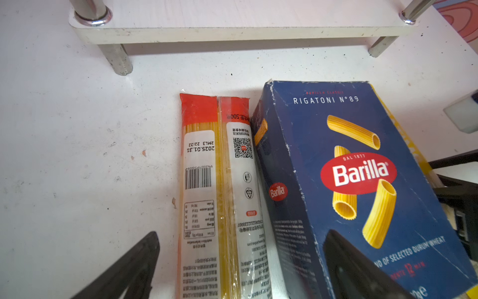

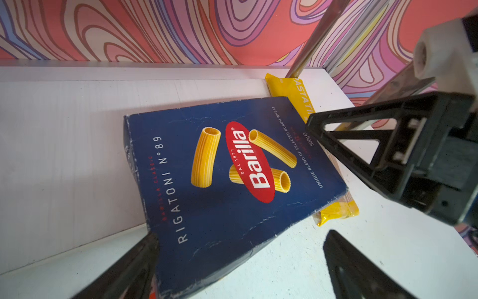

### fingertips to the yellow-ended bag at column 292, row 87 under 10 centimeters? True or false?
false

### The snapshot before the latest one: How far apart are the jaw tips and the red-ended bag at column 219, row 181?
7.8 centimeters

